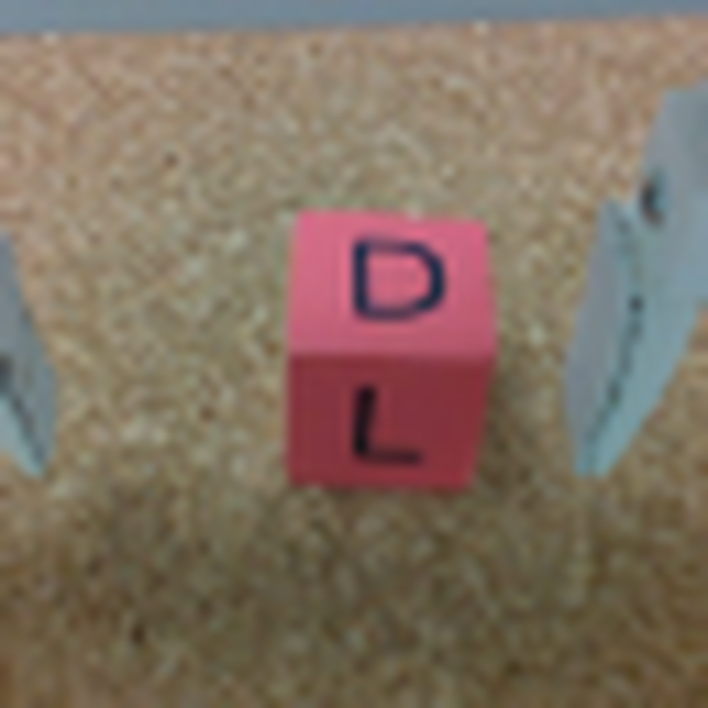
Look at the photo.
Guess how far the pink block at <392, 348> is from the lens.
around 18.3 cm
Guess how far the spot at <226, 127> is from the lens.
around 27.8 cm
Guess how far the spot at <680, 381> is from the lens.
around 23.0 cm
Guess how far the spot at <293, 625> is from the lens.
around 19.1 cm
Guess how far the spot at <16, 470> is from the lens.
around 20.9 cm
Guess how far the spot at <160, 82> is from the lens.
around 28.9 cm
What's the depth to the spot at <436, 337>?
around 18.5 cm
